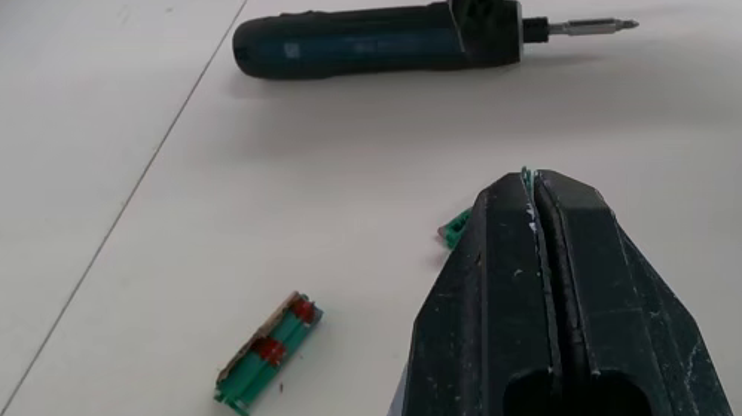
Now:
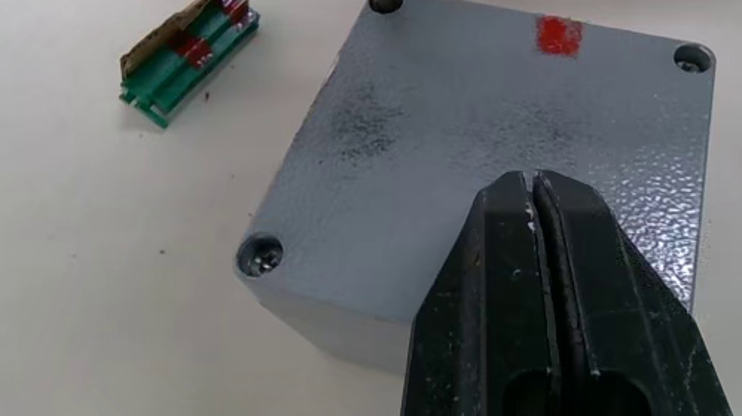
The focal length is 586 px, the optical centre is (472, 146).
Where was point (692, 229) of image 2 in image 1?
out of view
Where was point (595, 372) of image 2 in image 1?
on the gripper
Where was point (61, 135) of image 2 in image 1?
out of view
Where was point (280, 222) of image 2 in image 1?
out of view
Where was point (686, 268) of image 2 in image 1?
out of view
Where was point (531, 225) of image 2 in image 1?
on the gripper
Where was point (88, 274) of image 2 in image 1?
out of view
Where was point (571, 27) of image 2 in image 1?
hidden
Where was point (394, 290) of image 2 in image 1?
out of view
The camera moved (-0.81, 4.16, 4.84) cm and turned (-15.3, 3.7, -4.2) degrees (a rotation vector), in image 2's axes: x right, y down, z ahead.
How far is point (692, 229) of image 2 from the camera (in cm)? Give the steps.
In image 1: out of view, so can't triangulate
Depth by eye ≈ 10.0 cm
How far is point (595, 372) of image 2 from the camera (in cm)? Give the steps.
In image 1: it moves with the camera, so can't triangulate
Depth by eye ≈ 5.7 cm
